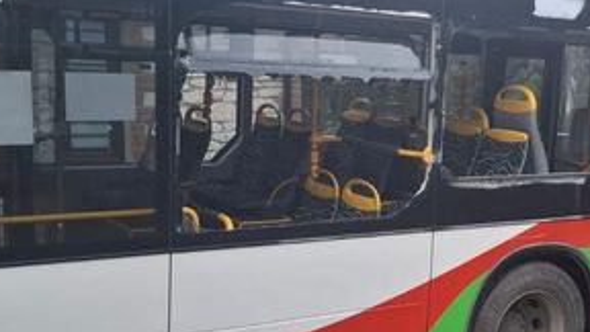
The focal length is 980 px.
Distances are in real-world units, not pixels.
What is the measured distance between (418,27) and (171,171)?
62.0 inches

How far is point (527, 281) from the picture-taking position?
5645 mm

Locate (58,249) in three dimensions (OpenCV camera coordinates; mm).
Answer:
(-965, 344, 4192)

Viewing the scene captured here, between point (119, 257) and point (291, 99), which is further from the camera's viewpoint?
point (291, 99)

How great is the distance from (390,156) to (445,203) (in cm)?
40

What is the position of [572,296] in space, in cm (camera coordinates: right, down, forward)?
(170, 80, 588)

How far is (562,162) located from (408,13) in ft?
5.12

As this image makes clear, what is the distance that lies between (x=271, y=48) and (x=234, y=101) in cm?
61

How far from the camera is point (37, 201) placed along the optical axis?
4.15 metres

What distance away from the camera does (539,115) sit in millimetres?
5876

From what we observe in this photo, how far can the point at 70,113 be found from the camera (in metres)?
4.18

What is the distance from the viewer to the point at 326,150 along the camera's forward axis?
5.33 meters

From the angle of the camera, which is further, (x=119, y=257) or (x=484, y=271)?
(x=484, y=271)

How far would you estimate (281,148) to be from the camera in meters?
5.35

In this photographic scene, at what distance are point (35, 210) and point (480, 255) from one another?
2472 mm

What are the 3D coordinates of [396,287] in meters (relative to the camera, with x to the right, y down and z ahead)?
(0.53, 0.64, 5.14)

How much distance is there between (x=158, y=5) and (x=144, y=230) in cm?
98

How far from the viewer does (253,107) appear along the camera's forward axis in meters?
5.33

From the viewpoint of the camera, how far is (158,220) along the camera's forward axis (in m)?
4.44

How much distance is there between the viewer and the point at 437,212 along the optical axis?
5.28 metres
